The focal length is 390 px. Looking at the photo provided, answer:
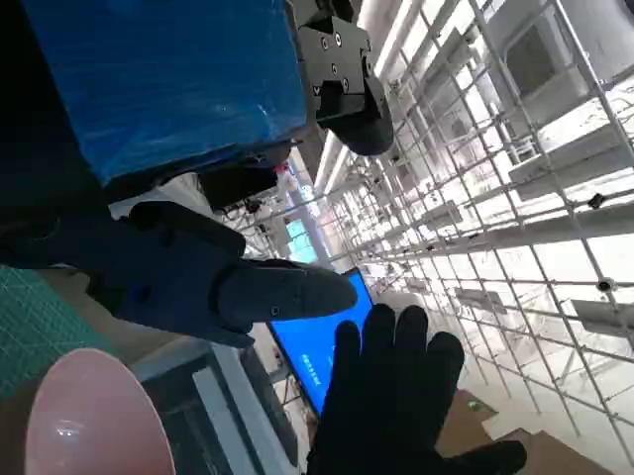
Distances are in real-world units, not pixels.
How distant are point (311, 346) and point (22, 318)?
0.955 meters

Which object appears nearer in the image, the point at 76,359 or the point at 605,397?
the point at 76,359

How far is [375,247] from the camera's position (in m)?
6.105

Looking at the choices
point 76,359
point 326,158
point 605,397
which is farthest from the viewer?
point 326,158

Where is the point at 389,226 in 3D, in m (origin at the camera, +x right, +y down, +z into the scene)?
(1.160, -0.220, 6.102)

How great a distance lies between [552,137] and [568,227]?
798mm

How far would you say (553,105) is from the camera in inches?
118.97

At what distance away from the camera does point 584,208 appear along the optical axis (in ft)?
10.517

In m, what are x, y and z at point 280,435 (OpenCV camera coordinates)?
(-0.109, 0.611, 1.204)

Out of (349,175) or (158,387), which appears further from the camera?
(349,175)

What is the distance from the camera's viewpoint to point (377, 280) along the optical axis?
633.4 cm

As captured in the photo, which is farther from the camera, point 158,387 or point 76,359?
point 158,387

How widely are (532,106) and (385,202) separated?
3.001 metres

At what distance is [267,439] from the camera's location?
3.635 feet

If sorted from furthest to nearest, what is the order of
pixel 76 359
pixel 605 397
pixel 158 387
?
1. pixel 605 397
2. pixel 158 387
3. pixel 76 359

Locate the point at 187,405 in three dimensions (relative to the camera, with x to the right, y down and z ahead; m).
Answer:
(-0.440, 0.568, 1.326)

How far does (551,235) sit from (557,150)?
80.1cm

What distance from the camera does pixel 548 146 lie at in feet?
10.735

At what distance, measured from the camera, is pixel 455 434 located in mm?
3505

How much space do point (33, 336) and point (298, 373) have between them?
0.954 metres

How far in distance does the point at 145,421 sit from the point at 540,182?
3944 mm

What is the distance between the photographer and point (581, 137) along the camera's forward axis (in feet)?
9.667

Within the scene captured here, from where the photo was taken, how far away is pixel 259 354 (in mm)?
1416
